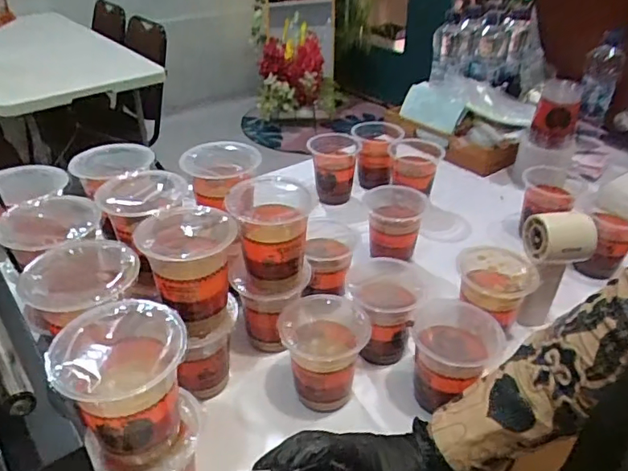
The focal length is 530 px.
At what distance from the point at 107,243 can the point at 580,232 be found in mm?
492

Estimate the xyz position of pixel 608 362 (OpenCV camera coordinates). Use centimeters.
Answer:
(22.7, 9.8, 40.8)

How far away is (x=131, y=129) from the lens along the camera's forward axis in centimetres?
226.0

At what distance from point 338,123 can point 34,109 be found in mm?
1584

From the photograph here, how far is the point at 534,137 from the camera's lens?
93.9cm

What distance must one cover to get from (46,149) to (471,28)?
5.579 feet

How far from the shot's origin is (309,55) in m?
2.69

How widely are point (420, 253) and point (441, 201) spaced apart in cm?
16.2

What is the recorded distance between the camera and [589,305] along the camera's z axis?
17.29 inches

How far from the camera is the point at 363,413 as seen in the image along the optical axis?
58.3 centimetres

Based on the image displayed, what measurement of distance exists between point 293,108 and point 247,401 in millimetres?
2467

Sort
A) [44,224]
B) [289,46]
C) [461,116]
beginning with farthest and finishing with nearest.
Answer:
[289,46] > [461,116] > [44,224]

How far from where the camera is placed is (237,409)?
0.56 metres

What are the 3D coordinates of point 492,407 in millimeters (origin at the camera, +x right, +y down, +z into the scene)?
(153, 148, 453)

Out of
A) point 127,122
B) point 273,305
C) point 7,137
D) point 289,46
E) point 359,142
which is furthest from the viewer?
point 289,46

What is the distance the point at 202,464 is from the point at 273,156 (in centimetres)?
215.4

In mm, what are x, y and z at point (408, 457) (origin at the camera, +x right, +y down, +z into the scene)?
(82, 192, 456)

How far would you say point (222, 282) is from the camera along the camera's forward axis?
49.3cm

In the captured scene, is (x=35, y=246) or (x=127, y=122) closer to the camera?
(x=35, y=246)

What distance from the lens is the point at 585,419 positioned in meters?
0.43

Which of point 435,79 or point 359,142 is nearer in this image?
point 359,142

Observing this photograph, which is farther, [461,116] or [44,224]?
[461,116]

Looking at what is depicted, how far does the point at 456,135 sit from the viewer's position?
1.00 metres
